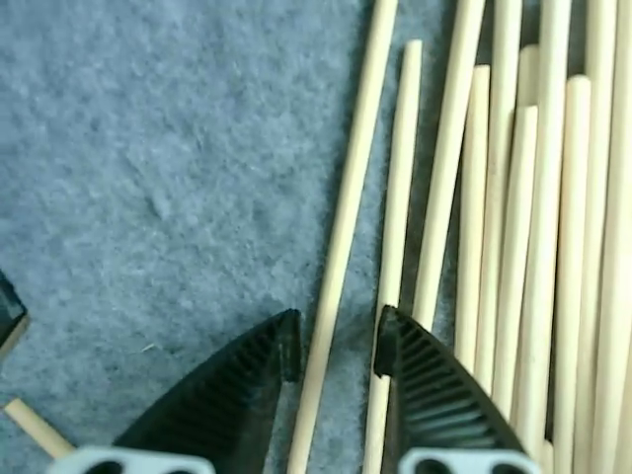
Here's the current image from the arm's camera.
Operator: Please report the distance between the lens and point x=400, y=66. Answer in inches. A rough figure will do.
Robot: ~4 in.
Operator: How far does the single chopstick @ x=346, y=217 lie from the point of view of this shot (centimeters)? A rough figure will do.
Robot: ~12 cm.
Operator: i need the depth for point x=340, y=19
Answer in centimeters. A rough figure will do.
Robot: ~10 cm.
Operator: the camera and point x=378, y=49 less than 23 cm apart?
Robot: Yes.
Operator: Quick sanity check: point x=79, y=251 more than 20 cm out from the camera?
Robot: No.
